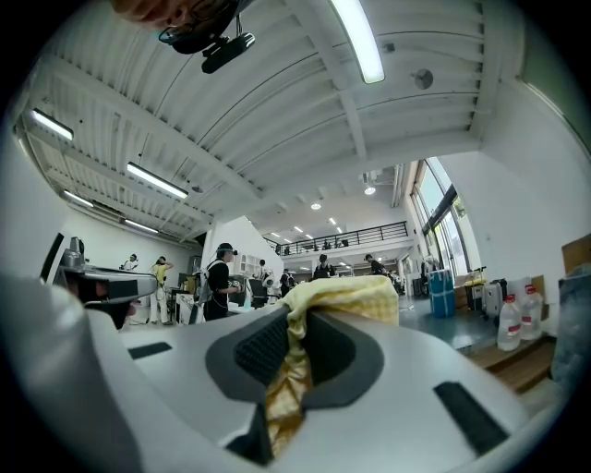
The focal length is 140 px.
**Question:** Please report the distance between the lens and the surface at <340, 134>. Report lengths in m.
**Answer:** 1.57

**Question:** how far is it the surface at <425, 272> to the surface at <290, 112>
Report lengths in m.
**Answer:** 6.17

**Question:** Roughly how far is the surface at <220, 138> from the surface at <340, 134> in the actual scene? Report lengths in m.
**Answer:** 1.63

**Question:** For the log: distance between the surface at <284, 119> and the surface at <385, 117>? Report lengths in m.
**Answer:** 1.25

